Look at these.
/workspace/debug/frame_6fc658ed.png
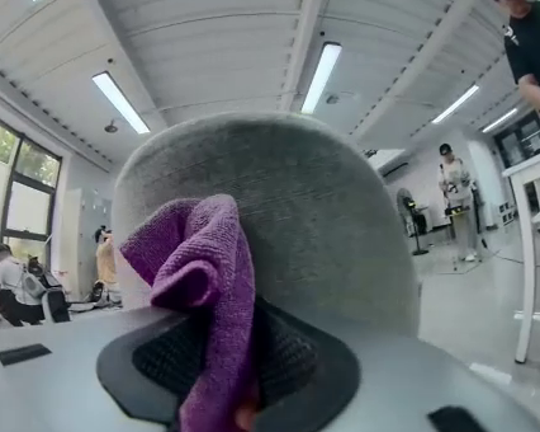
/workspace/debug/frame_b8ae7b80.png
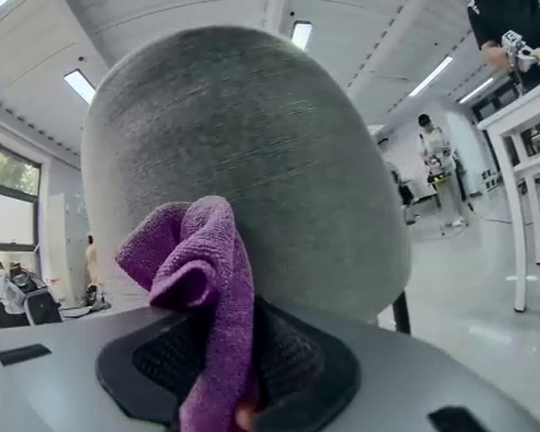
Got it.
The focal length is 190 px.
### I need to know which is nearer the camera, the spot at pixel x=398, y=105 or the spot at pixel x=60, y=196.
The spot at pixel x=60, y=196

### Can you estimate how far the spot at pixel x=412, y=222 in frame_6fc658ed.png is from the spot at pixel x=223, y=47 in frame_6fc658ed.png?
~5.96 m

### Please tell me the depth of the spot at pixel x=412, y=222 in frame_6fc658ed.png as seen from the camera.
~4.96 m

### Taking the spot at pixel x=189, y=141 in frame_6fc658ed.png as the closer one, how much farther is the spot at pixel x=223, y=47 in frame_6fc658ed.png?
~1.62 m

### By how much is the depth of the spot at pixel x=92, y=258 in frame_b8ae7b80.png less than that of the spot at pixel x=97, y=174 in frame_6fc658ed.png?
1.08 m

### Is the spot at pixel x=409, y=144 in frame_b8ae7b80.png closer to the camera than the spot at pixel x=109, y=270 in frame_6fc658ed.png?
No

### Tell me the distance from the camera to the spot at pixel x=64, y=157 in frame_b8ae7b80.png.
~2.29 m

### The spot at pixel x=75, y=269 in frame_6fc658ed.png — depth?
~1.98 m

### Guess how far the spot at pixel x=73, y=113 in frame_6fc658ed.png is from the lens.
~1.79 m

